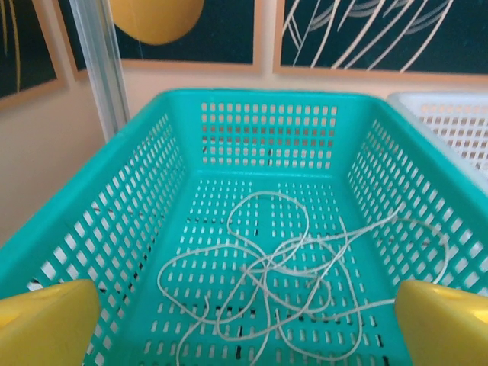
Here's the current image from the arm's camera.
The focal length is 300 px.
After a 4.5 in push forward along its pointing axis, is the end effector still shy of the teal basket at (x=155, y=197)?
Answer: Yes
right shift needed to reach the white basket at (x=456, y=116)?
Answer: Yes
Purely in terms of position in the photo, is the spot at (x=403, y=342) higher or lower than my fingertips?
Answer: Lower
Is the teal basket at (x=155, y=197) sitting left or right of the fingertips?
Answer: Left
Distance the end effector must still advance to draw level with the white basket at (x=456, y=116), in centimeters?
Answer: Approx. 30.0 cm
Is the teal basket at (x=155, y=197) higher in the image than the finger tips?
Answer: Yes
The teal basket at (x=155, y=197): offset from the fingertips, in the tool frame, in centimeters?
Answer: 8.6 cm left / 6.6 cm down / 18.2 cm forward
